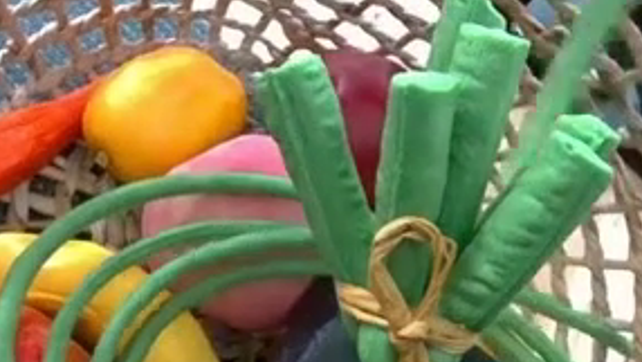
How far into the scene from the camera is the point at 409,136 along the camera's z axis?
3.63 inches

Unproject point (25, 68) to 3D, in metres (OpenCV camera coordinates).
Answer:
(-0.127, -0.048, 0.321)

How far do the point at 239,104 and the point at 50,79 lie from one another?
0.269ft

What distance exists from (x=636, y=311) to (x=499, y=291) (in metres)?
0.220

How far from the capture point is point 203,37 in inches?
13.78

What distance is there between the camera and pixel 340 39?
0.333 meters

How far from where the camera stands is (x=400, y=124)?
0.093m

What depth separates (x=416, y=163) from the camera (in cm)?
9.2

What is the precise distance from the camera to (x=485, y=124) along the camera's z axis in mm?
97

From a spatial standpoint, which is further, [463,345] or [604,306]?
[604,306]

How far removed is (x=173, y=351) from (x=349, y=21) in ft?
0.562

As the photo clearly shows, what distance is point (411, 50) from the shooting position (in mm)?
323

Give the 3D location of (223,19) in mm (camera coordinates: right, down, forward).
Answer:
(-45, -74, 342)

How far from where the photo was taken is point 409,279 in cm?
9.3

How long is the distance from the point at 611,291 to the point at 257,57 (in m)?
0.190
